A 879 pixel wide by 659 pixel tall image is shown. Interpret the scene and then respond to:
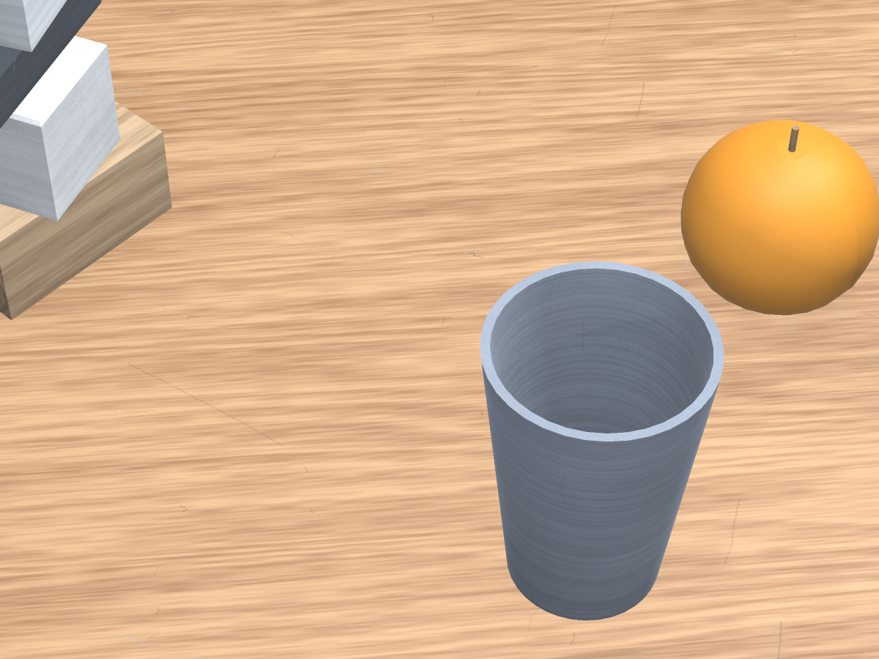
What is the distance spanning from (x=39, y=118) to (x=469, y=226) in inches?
6.79

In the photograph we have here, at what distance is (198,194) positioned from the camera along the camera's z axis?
808 millimetres

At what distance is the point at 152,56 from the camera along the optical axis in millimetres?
863

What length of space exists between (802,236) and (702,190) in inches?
1.57

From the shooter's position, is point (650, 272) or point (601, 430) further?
point (601, 430)

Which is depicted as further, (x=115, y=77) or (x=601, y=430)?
(x=115, y=77)

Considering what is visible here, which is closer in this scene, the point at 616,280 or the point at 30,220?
the point at 616,280

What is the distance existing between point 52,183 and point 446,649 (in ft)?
0.687

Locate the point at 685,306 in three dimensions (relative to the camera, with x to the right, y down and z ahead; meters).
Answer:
(0.073, -0.007, 0.633)

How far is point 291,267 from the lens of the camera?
30.77 inches

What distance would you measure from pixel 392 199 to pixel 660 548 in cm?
20.6

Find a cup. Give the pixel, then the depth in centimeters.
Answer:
(603, 381), 67.0 centimeters

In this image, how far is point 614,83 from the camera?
853 mm

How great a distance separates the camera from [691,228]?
74.3 cm

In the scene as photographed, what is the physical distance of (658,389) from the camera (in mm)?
660

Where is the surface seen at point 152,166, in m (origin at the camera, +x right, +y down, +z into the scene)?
(-0.105, -0.060, 0.779)

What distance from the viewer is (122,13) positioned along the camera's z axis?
34.71 inches

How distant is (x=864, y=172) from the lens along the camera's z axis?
0.738 m
